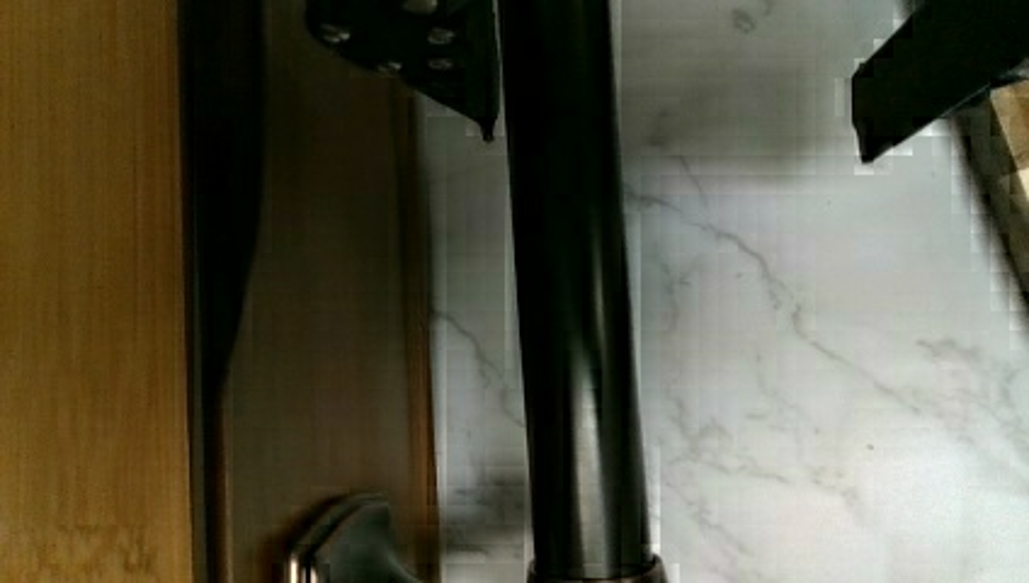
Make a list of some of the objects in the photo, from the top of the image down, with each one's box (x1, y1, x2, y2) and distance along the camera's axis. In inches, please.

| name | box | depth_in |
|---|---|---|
| black metal pole | [500, 0, 660, 581] | 5.3 |
| brown wooden cabinet | [0, 0, 434, 583] | 3.8 |

